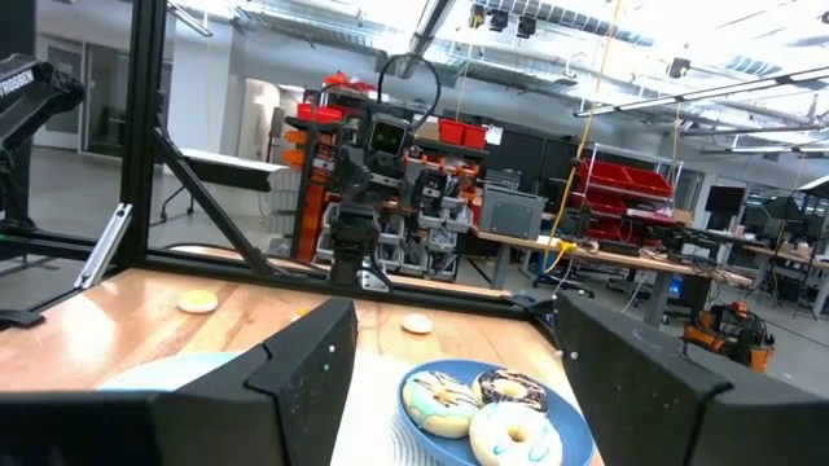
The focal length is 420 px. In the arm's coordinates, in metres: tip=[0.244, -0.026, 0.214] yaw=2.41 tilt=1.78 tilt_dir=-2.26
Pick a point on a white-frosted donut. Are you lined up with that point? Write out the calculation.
White-frosted donut: at (509, 434)
Going straight down, the gripper lands: below the image
Error right in the image ~ 0.108 m
Error up in the image ~ 0.238 m
Image right, in the arm's axes = (cos(yaw), sin(yaw)) = (cos(2.41), sin(2.41)) = (-0.744, 0.668)
Image up, in the arm's axes = (-sin(yaw), cos(yaw)) = (-0.668, -0.744)
Move = error right * image right + error up * image up = 0.108 * (-0.744, 0.668) + 0.238 * (-0.668, -0.744) = (-0.239, -0.105) m
New position = tip + move = (0.244, -0.026) + (-0.239, -0.105) = (0.005, -0.131) m
Distance to move = sqrt((-0.239)**2 + (-0.105)**2) = 0.261 m
Lined up (within 0.02 m)? 0.261 >= 0.02, so no
